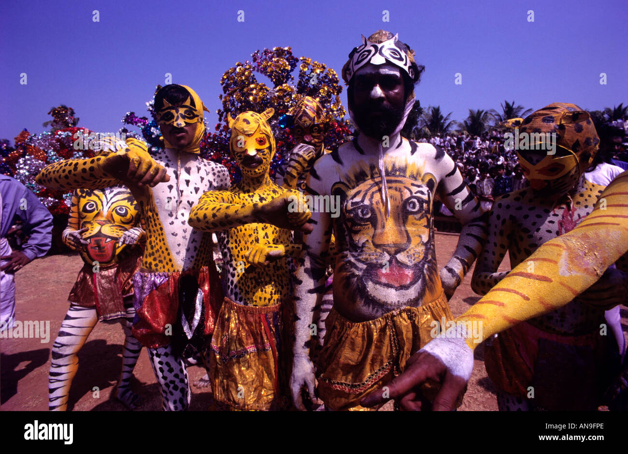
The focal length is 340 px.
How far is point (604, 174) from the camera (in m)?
2.965
